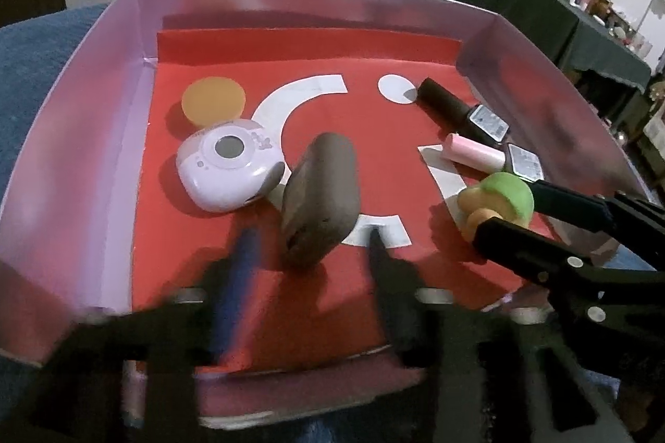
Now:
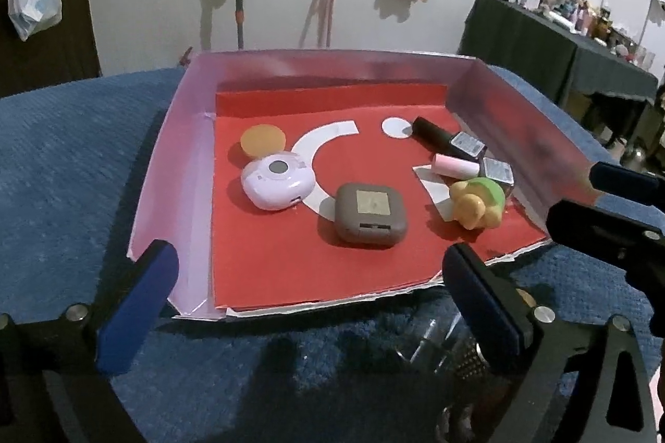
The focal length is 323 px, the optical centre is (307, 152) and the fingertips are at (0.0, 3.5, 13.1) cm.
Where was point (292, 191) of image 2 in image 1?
[248, 182]
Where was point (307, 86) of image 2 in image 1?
[282, 25]
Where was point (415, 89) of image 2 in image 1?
[421, 42]
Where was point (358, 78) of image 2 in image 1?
[349, 20]
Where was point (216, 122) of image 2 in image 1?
[157, 70]
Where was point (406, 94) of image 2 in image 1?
[409, 46]
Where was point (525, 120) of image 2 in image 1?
[548, 96]
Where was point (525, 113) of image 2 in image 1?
[550, 87]
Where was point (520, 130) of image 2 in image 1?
[541, 108]
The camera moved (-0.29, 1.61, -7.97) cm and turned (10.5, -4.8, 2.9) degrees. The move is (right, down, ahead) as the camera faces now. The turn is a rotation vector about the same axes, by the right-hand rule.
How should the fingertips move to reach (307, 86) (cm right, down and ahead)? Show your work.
In image 1: (282, 25)
Lens distortion: small
Corrected for the turn = (282, 25) rotated by (-10.5, 4.8, -2.9) degrees = (305, 90)
Disparity in y = 90 − 86 = 4 px, too small to triangulate
Estimated depth ≈ 31.7 cm
Right of the camera ≈ -0.1 cm
Down from the camera ≈ -6.6 cm
From the fingertips = (right, down, depth) − fingertips = (-0.1, -6.6, 31.7) − (0.0, 3.5, 13.1) = (-0.1, -10.1, 18.6) cm
Between the fingers? no
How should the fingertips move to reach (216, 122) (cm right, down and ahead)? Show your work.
In image 1: (157, 70)
Lens distortion: too large to triangulate
Estimated depth ≈ 30.2 cm
Right of the camera ≈ -8.9 cm
Down from the camera ≈ -3.0 cm
From the fingertips = (right, down, depth) − fingertips = (-8.9, -3.0, 30.2) − (0.0, 3.5, 13.1) = (-8.9, -6.5, 17.1) cm
Between the fingers? no
